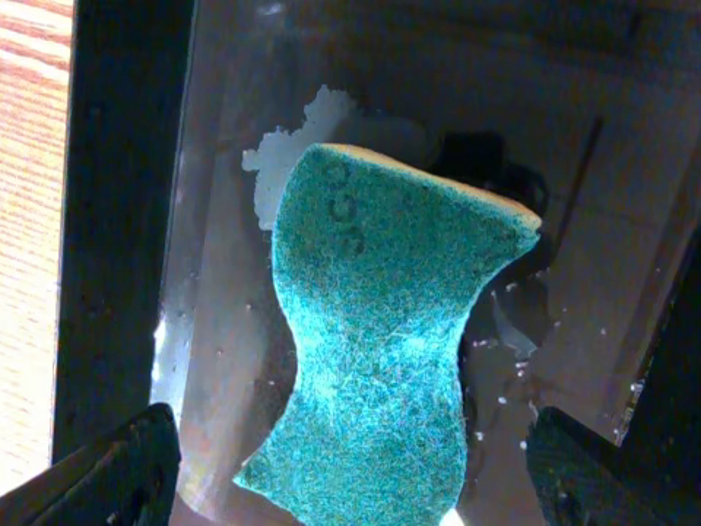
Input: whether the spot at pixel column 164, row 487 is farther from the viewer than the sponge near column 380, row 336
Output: no
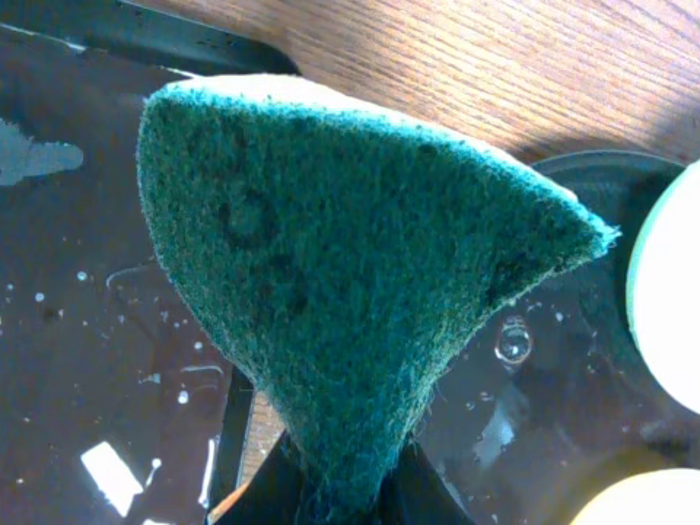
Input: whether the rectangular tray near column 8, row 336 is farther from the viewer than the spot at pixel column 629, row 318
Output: no
